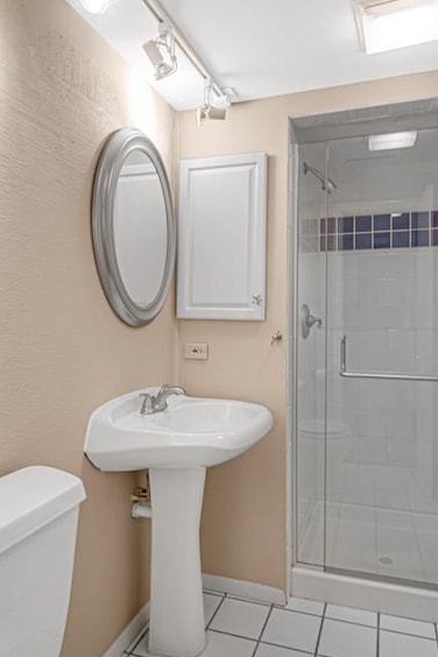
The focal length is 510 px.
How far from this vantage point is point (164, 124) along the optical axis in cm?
205

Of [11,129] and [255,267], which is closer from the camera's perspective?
[11,129]

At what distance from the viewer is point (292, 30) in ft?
5.14

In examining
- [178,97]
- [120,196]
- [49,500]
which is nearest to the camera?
[49,500]

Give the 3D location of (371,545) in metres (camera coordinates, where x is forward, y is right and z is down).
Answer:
(2.19, 0.63, 0.89)

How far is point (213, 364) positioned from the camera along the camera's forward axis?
2.18 m

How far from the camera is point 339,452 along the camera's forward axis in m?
2.28

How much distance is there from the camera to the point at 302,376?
7.21 ft

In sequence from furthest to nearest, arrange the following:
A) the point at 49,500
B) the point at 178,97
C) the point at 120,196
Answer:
the point at 178,97 > the point at 120,196 > the point at 49,500

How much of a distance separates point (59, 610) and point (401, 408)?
60.9 inches

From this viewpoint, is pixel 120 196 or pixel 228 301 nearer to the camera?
pixel 120 196

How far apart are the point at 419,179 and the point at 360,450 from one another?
118 cm

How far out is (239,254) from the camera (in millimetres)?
2090

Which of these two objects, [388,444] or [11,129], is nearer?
[11,129]

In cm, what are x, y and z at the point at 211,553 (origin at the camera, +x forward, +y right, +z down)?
(223, -3, 94)

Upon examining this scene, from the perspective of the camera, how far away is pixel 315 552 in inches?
86.7

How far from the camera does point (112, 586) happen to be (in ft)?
5.88

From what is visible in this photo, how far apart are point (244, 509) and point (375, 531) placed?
1.85 feet

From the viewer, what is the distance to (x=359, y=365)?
2231 millimetres

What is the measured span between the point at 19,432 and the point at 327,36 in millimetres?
1512

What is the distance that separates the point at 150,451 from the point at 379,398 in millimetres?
1120

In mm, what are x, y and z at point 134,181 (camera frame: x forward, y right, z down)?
(1794, -300, -530)

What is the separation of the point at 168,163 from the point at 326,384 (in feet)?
3.85
